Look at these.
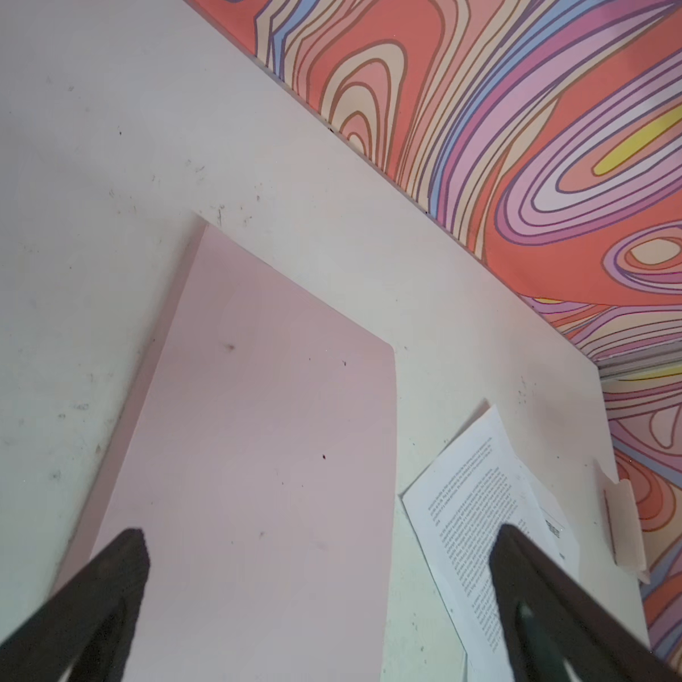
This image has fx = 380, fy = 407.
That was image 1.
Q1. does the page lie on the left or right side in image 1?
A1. right

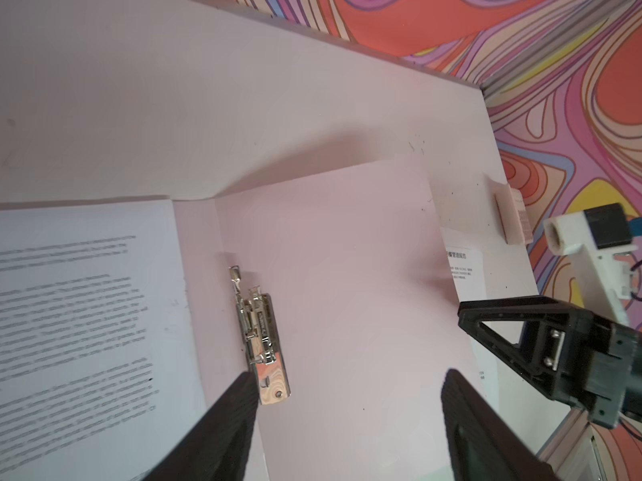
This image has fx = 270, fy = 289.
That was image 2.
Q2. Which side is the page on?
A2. left

